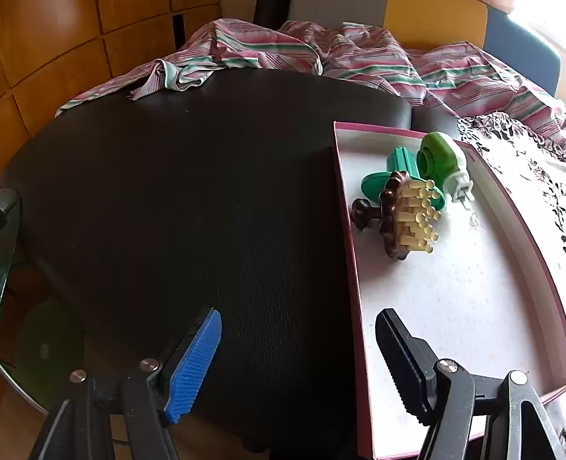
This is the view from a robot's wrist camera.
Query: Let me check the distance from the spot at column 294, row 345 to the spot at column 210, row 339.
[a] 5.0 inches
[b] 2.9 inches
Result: [b]
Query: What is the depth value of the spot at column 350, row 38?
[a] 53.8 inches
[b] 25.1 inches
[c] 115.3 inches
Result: [b]
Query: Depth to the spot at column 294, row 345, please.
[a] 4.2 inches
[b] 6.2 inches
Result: [b]
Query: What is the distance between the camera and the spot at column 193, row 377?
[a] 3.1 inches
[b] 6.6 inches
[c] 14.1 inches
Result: [a]
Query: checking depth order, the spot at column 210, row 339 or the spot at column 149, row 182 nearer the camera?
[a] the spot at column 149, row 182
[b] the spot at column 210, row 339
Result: [b]
